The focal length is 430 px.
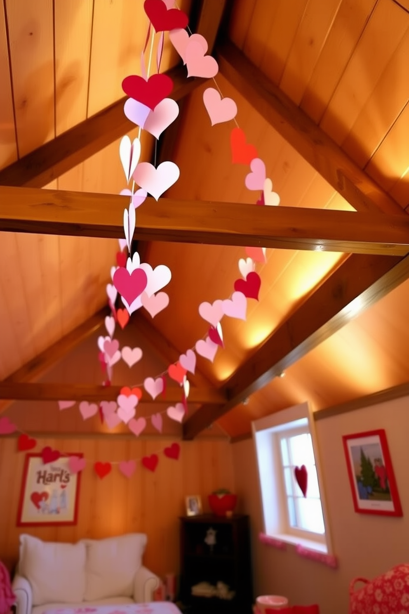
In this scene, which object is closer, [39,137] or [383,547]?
[39,137]

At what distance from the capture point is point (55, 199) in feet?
4.28

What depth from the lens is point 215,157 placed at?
8.36ft

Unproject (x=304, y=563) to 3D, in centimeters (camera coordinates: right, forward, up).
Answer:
(76, 325, -194)

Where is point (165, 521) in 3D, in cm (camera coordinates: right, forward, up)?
(-41, 443, -222)

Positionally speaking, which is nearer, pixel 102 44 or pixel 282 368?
pixel 102 44

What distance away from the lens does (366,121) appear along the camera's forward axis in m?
1.58

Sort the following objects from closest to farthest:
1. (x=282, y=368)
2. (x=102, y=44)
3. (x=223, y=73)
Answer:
(x=102, y=44), (x=223, y=73), (x=282, y=368)

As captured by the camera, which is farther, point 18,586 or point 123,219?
point 18,586

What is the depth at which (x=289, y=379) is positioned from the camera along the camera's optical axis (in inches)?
127

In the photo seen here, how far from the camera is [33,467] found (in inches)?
167

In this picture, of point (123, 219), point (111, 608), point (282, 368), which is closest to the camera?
point (123, 219)

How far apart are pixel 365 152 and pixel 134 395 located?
223 centimetres

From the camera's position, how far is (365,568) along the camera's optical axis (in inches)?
101

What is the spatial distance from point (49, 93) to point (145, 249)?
2.06 meters

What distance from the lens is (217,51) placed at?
6.92 feet

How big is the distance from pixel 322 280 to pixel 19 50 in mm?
1674

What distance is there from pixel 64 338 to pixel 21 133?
3010 millimetres

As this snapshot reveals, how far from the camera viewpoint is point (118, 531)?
428 cm

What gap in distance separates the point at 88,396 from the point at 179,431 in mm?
1635

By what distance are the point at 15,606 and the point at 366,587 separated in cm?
271

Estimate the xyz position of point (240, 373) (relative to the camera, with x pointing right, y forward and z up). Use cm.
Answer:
(27, 325, -50)

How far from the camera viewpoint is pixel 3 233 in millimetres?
2312
